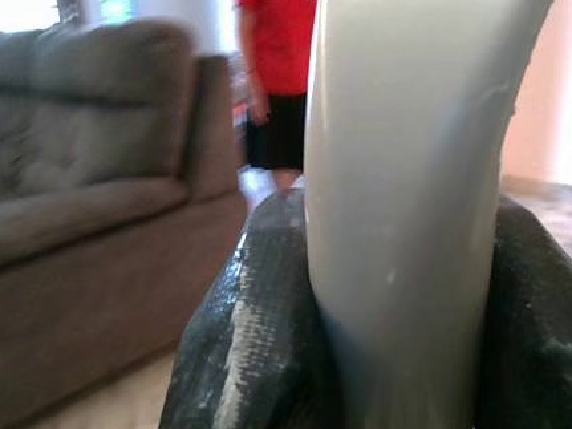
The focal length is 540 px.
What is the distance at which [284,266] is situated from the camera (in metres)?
0.061

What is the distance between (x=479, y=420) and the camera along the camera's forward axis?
0.214ft

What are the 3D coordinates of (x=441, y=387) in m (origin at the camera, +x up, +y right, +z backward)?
(-0.021, 0.019, -0.063)

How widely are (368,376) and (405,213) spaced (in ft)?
0.068

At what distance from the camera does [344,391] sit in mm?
65

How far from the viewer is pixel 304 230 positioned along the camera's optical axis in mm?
64

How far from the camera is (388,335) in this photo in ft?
0.198

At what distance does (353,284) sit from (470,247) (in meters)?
0.013

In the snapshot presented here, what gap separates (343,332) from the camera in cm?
6.1

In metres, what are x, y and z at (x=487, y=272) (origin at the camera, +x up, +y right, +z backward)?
(-0.007, 0.023, -0.060)

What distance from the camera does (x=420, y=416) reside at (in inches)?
2.54

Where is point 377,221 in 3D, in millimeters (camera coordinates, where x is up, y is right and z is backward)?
(-1, 10, -56)

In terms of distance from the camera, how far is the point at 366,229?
0.057m

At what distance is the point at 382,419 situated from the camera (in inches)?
2.56
